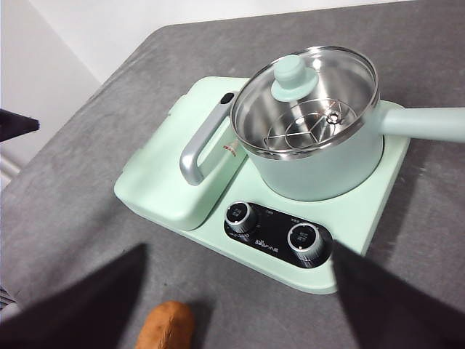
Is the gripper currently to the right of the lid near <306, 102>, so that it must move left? no
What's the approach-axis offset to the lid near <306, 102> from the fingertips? 9.2 inches
